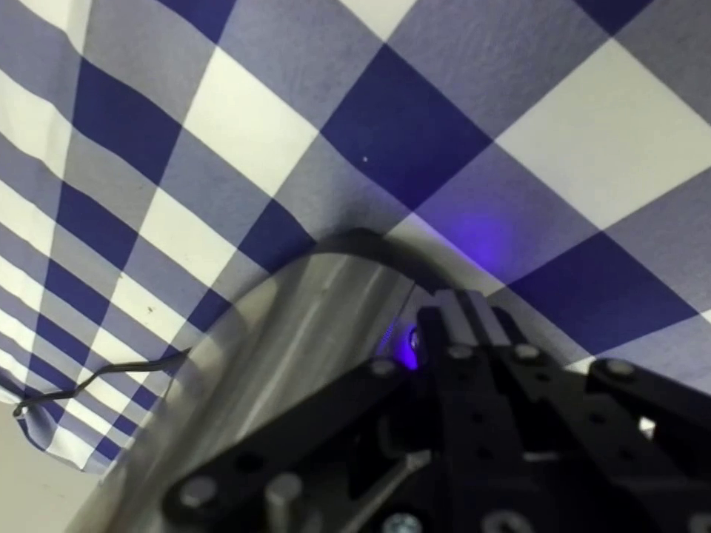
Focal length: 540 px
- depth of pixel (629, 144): 16.1 centimeters.
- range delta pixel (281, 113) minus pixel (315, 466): 10.7 centimeters.
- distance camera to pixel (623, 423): 9.7 centimeters.
